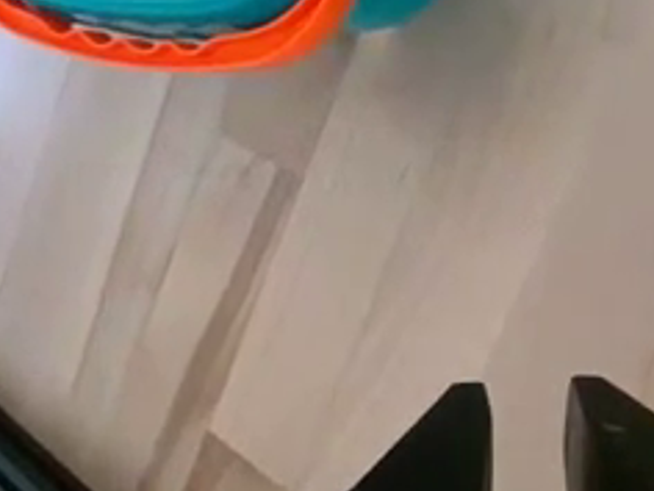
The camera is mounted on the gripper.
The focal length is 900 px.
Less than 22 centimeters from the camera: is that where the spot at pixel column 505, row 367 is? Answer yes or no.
No
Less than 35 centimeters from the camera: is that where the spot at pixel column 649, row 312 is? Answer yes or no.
Yes
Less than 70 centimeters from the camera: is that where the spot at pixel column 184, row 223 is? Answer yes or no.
Yes
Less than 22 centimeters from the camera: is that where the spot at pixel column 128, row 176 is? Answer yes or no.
No
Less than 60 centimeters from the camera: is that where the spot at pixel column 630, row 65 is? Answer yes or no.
Yes
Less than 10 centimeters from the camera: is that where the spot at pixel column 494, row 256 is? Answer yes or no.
No
